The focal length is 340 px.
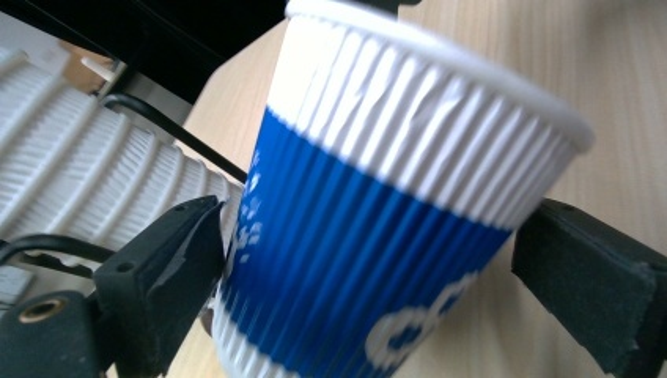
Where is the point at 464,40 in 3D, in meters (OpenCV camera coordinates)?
(0.084, -0.096, 0.219)

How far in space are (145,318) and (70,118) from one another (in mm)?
123

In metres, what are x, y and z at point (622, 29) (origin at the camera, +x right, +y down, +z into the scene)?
(0.129, -0.072, 0.153)

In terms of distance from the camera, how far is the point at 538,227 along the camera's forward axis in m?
0.08

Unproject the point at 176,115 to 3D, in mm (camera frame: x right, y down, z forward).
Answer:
(-831, -389, 1798)

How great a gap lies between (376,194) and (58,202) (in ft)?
0.46

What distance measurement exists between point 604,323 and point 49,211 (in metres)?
0.18

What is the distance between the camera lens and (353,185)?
0.06 meters

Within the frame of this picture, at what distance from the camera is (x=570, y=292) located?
71 mm

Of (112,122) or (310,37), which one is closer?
(310,37)

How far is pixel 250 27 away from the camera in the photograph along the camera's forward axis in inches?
52.51

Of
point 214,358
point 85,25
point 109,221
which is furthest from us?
point 85,25

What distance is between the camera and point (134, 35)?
1.25m

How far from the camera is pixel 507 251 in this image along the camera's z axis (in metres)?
0.14

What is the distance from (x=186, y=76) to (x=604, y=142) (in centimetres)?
151.4

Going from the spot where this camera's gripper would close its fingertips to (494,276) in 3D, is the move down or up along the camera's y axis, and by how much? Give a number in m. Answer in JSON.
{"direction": "down", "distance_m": 0.027}

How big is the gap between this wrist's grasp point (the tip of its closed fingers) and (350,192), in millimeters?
51

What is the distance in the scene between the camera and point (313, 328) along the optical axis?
0.236 ft

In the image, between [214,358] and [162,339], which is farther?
[214,358]

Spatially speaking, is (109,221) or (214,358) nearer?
(109,221)

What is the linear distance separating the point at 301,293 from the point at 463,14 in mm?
235

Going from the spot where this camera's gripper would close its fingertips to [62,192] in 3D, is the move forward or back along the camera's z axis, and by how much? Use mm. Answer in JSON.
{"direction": "forward", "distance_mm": 24}

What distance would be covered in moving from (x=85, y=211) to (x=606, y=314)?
176 millimetres

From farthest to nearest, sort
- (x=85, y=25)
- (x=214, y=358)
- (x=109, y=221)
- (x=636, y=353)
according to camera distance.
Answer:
1. (x=85, y=25)
2. (x=214, y=358)
3. (x=109, y=221)
4. (x=636, y=353)

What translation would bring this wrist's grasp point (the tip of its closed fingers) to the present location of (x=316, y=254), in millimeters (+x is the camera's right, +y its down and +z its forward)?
(-13, 5, -46)

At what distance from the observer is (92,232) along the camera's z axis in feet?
0.48

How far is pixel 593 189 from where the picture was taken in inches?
5.04
